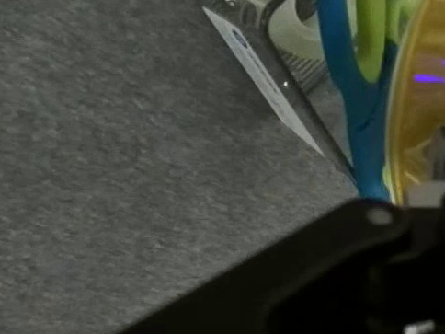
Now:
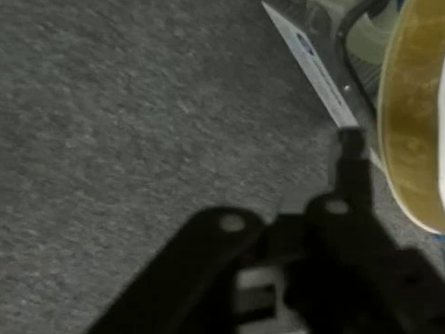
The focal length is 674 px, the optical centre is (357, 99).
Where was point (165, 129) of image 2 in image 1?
[122, 123]
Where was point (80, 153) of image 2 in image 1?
[46, 145]
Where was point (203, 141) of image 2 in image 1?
[157, 134]
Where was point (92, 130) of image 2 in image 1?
[56, 124]
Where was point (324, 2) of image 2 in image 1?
[254, 0]
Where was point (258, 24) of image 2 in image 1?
[202, 28]
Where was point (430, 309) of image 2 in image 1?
on the gripper
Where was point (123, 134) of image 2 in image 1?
[84, 128]
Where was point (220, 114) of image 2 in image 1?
[171, 109]
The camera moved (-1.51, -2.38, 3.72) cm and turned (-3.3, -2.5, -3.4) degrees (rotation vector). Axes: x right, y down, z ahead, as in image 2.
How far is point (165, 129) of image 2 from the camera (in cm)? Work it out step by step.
Match in image 1: (122, 123)
Lens distortion: small
With the camera's turn undone = (122, 123) rotated by (3.3, 2.5, 3.4) degrees = (155, 71)
Parallax in y = 71 - 129 = -58 px
Pixels from centre = 71 - 99 = -28 px
Depth = (focal length * move down - pixels from centre * move ahead) / parallax = (674 * (-2.38) - (-28) * 3.72) / (-58) = (-1604.12 - (-104.16)) / (-58) = -1499.96 / (-58) = 25.9 cm
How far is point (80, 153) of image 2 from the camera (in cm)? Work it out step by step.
Match in image 1: (46, 145)
Lens distortion: small
With the camera's turn undone = (46, 145) rotated by (3.3, 2.5, 3.4) degrees = (80, 88)
Parallax in y = 88 - 153 = -65 px
Pixels from centre = 88 - 99 = -11 px
Depth = (focal length * move down - pixels from centre * move ahead) / parallax = (674 * (-2.38) - (-11) * 3.72) / (-65) = (-1604.12 - (-40.92)) / (-65) = -1563.2 / (-65) = 24.0 cm
